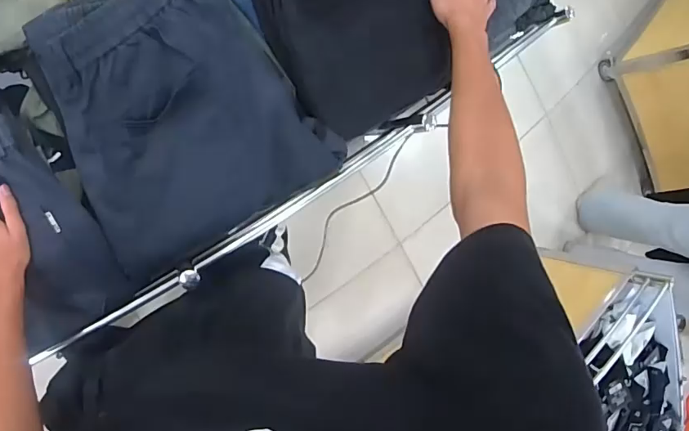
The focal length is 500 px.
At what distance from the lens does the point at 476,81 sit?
0.519m

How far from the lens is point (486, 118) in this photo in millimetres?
483

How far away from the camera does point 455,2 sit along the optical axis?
1.929ft

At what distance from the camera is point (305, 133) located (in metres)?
0.631

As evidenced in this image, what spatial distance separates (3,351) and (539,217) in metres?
1.793

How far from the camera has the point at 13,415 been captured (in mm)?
363

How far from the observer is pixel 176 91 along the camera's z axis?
1.796ft

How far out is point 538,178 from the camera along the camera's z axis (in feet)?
5.863

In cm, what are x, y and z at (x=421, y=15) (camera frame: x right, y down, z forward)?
(12.3, -27.8, 68.0)

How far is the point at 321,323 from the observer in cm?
158.5

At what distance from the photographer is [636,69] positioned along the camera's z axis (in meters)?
1.815

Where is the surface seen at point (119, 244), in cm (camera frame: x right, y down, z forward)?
(-26.7, 3.9, 55.8)

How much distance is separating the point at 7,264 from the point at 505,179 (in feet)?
1.739

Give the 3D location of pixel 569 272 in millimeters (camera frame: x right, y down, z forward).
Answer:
(876, 231, 1770)
